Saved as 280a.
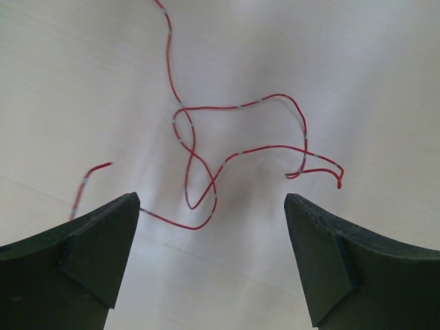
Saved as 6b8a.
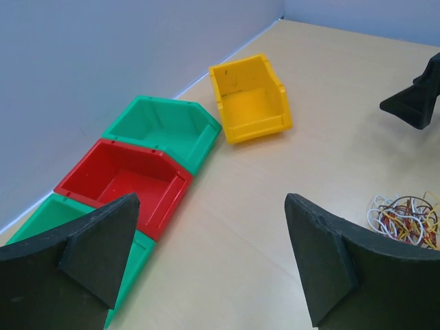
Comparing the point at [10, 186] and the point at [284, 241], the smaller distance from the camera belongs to the point at [284, 241].
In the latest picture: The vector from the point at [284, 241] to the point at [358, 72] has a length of 418 mm.
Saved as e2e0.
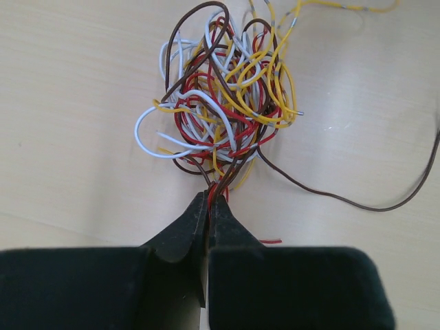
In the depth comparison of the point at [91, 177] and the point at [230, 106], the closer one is the point at [230, 106].
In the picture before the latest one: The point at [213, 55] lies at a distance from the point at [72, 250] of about 677 mm.
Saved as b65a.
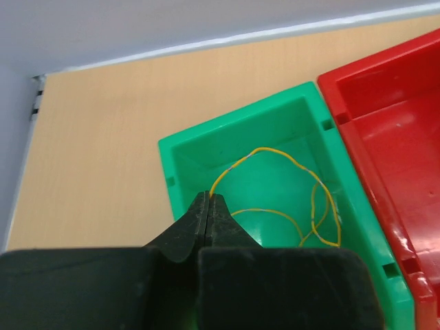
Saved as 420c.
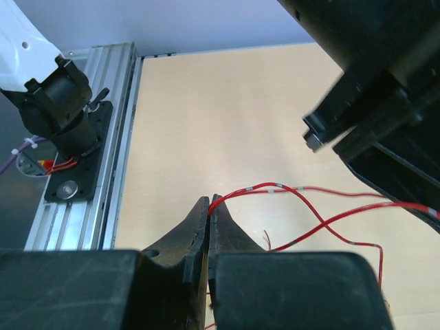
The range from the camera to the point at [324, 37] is 107 mm.
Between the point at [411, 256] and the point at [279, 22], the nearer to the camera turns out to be the point at [411, 256].
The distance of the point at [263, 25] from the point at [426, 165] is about 560 mm.
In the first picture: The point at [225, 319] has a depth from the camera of 210 mm.
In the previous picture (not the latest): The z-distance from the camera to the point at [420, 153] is 212 mm.
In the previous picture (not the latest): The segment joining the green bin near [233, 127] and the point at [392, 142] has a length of 136 mm.
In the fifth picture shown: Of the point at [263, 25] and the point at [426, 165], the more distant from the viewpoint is the point at [263, 25].
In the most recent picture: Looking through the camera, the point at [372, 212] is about 348 mm away.
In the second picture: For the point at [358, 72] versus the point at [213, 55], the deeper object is the point at [213, 55].
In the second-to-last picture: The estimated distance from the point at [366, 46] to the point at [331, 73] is 118 mm.
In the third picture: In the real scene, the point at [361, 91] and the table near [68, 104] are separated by 189 mm, point to point.
